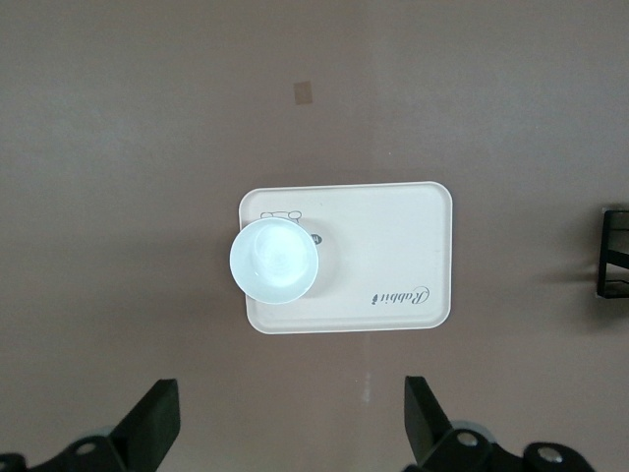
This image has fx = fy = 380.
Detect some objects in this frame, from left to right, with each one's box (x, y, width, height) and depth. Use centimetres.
- white bowl: [230, 217, 88, 87]; 55.3 cm
- white rectangular tray: [239, 182, 213, 151]; 56.3 cm
- black plastic frame: [597, 209, 32, 90]; 54.3 cm

